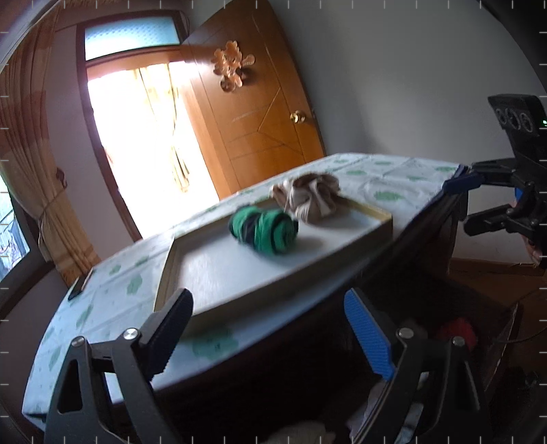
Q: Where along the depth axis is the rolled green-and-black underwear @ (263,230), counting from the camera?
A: 11.4 inches
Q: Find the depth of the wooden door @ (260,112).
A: 38.0 inches
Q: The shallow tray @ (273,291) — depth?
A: 8.3 inches
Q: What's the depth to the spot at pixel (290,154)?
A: 40.5 inches
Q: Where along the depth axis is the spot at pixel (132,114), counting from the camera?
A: 66.9 inches
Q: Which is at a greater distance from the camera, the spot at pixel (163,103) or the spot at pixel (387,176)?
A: the spot at pixel (163,103)
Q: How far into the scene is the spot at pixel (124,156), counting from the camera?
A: 70.2 inches
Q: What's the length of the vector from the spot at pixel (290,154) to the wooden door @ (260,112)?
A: 11.0 inches
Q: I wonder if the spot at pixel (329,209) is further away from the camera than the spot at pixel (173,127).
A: no
